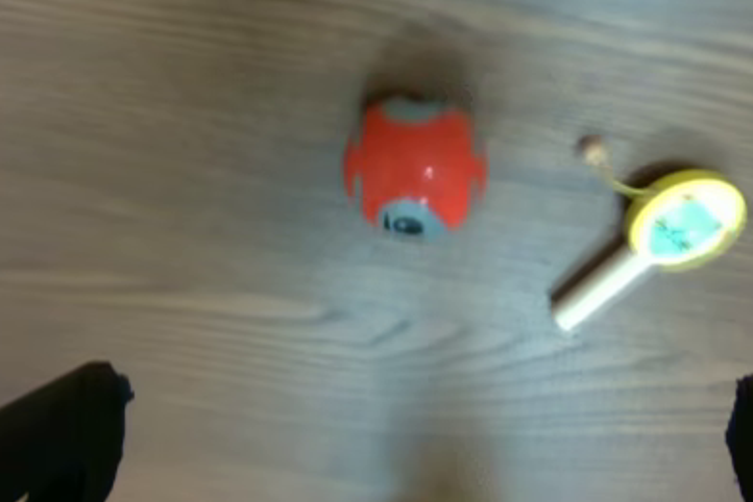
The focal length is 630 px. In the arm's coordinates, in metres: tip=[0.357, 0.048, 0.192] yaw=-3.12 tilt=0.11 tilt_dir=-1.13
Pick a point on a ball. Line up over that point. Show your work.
Ball: pixel (413, 156)
Going straight down, the gripper lands at: (447, 131)
Error right in the picture ≈ -0.011 m
Error up in the picture ≈ -0.008 m
Picture right, in the arm's axes = (cos(yaw), sin(yaw)) = (cos(-3.12), sin(-3.12)) = (-1.000, -0.022)
Picture up, in the arm's axes = (-sin(yaw), cos(yaw)) = (0.022, -1.000)
Move = error right * picture right + error up * picture up = -0.011 * (-1.000, -0.022) + (-0.008) * (0.022, -1.000) = (0.011, 0.008) m
New position = tip + move = (0.357, 0.048) + (0.011, 0.008) = (0.368, 0.056) m
Distance to move = sqrt(0.011^2 + 0.008^2) = 0.014 m
Lined up before the move (within 0.02 m)? 0.014 < 0.02, so yes
